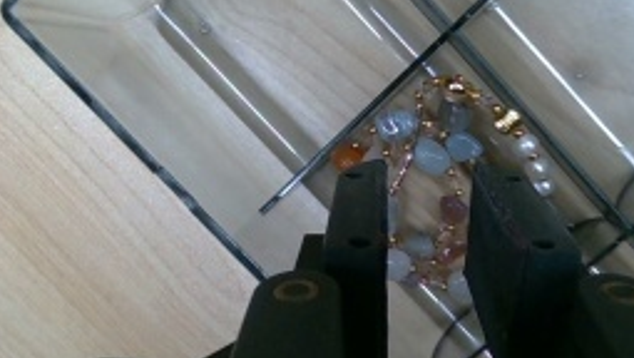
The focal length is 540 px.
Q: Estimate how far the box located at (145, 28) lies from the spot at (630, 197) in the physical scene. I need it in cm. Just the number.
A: 13.6
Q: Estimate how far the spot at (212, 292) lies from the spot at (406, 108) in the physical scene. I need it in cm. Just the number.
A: 7.9
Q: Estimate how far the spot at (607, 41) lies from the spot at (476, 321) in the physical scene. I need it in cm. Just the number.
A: 8.2
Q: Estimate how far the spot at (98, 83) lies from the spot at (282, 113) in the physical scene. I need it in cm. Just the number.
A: 5.3
